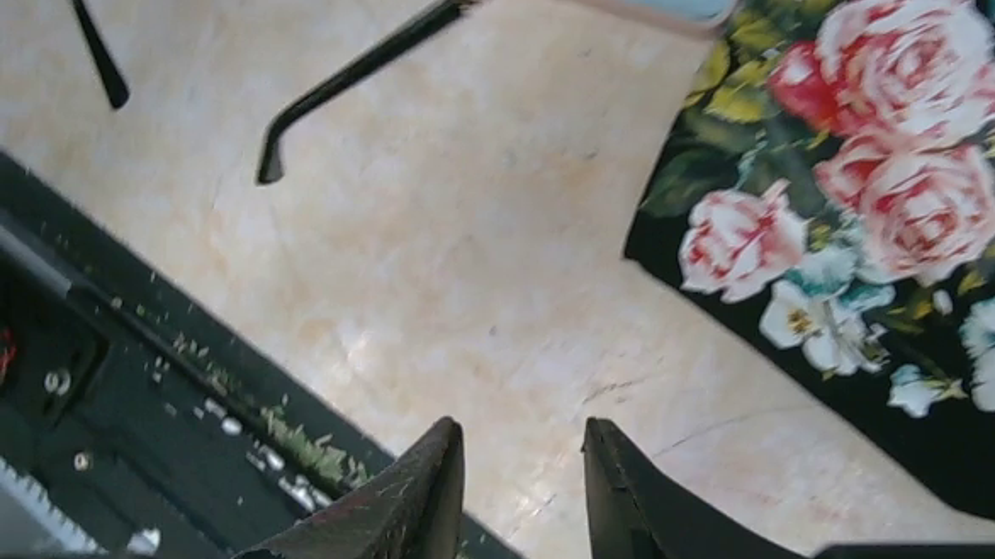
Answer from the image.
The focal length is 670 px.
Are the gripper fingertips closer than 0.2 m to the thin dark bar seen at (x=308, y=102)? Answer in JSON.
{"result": false}
